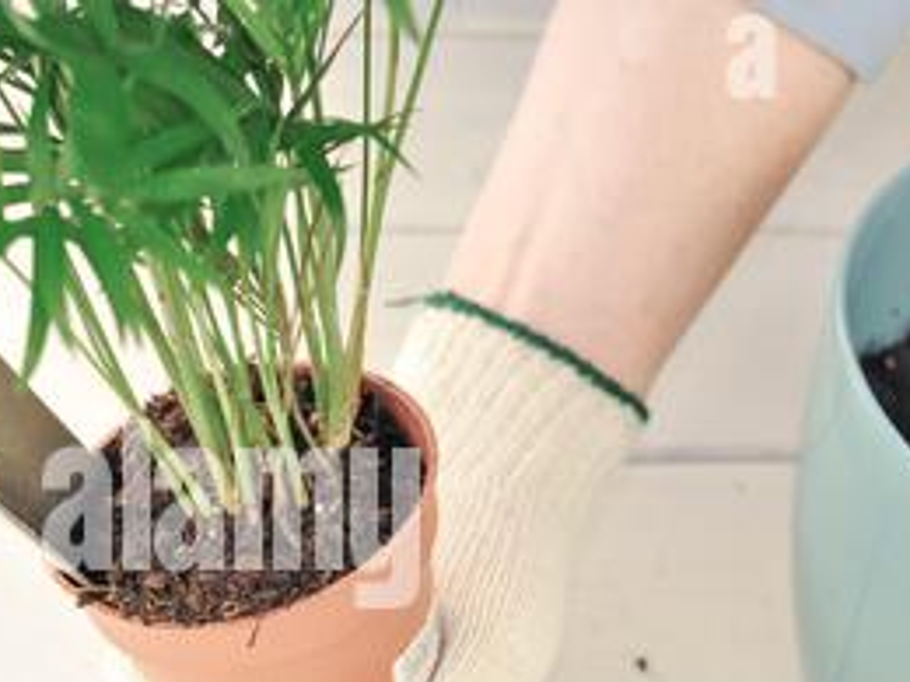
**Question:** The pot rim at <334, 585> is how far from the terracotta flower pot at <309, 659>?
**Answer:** approx 2.9 cm

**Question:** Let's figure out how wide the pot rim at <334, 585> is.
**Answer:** About 9.4 cm, judging by the image.

